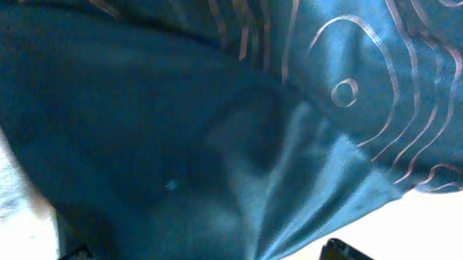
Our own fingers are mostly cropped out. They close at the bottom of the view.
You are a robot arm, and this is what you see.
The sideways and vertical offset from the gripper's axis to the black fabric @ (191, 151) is 1 centimetre to the left and 3 centimetres up.
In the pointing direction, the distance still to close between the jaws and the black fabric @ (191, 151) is 2 centimetres.
